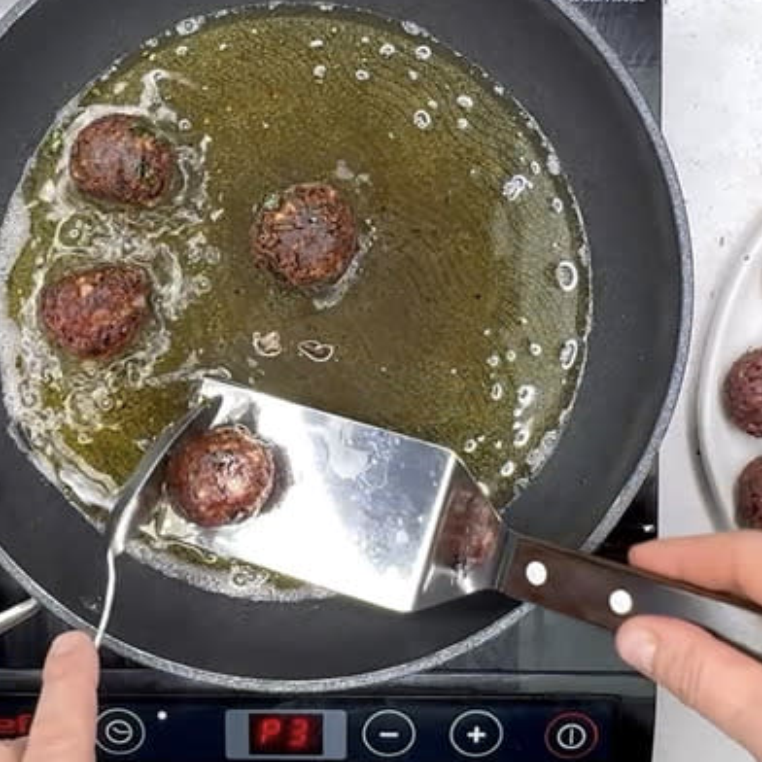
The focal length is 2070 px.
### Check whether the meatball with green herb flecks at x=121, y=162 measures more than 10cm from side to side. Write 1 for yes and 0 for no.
0

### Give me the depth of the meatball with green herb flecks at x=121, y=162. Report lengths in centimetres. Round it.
78

